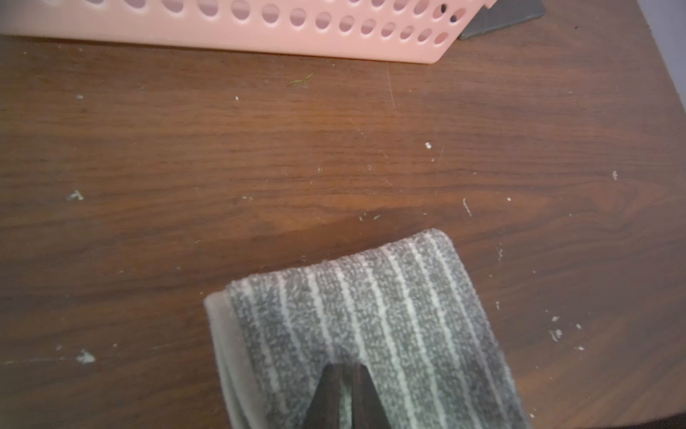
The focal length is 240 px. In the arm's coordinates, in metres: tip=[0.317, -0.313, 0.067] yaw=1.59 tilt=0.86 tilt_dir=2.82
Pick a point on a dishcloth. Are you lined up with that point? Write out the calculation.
Dishcloth: pixel (371, 297)
Spot straight below the gripper: (343, 363)
Error right in the image ≈ 0.011 m
Error up in the image ≈ 0.023 m
Image right, in the arm's axes = (cos(yaw), sin(yaw)) = (cos(1.59), sin(1.59)) = (-0.019, 1.000)
Image up, in the arm's axes = (-sin(yaw), cos(yaw)) = (-1.000, -0.019)
Move = error right × image right + error up × image up = 0.011 × (-0.019, 1.000) + 0.023 × (-1.000, -0.019) = (-0.023, 0.011) m
Target = tip + move = (0.317, -0.313) + (-0.023, 0.011) = (0.294, -0.302) m
Length of the move = √((-0.023)² + 0.011²) = 0.025 m
Lined up (within 0.02 m)? 0.025 ≥ 0.02, so no
